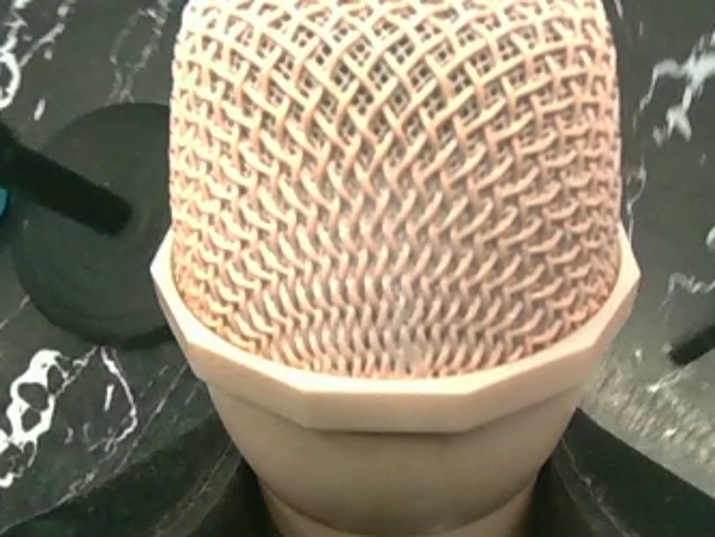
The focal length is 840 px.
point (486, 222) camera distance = 0.073 metres
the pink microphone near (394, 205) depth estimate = 0.073 metres
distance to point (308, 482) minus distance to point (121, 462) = -0.282 metres
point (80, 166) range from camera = 0.385 metres
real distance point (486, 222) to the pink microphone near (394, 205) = 0.008 metres
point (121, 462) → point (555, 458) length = 0.306 metres
